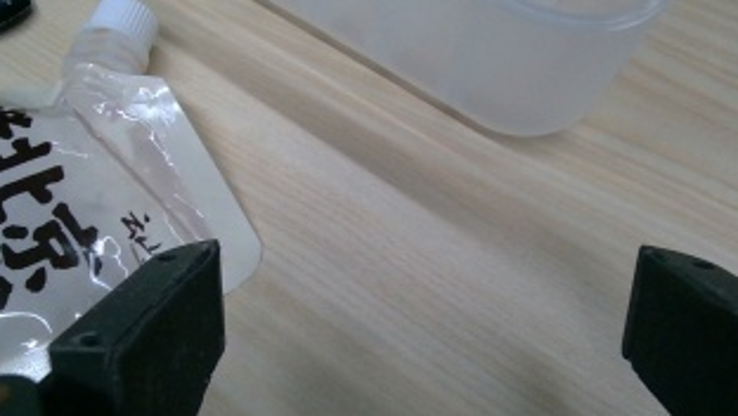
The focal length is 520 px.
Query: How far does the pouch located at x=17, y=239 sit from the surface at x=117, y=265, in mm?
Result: 22 mm
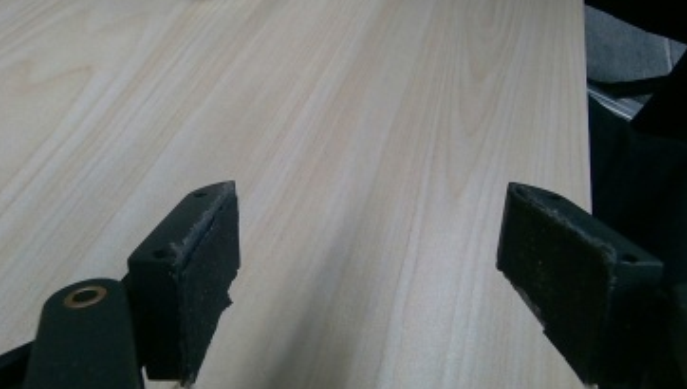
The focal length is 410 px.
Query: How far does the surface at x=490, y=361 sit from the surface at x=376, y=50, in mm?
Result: 158 mm
